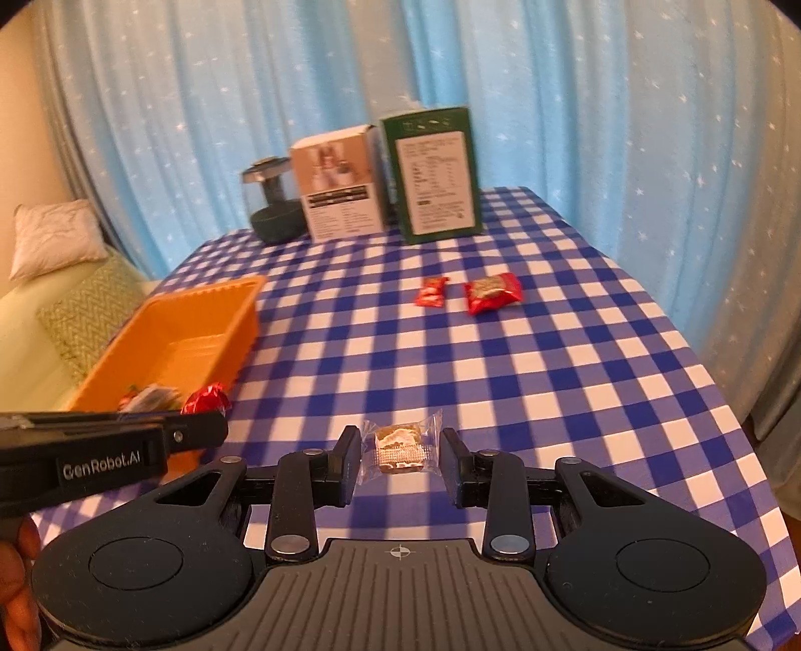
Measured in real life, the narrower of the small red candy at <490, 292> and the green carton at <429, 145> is the small red candy.
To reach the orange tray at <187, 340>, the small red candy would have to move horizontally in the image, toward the left.
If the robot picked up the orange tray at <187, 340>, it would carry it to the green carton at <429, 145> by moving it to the right in the frame.
